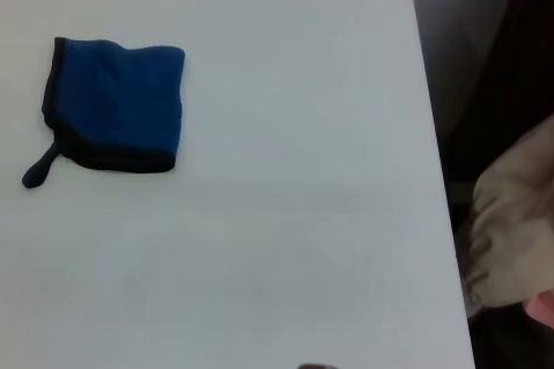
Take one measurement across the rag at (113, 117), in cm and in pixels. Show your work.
Real size ≈ 10.9 cm
Edges: (43, 112), (181, 123)
Size in pixels = sqrt((181 - 43)^2 + (123 - 112)^2) = 138 px
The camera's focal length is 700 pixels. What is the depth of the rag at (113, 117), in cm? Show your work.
Depth = focal length * real size / size in pixels = 700 * 10.9 / 138 = 55.3 cm
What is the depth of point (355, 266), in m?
0.51
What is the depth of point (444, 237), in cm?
52.2
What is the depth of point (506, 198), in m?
0.73
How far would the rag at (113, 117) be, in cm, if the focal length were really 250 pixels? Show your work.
Depth = focal length * real size / size in pixels = 250 * 10.9 / 138 = 19.7 cm
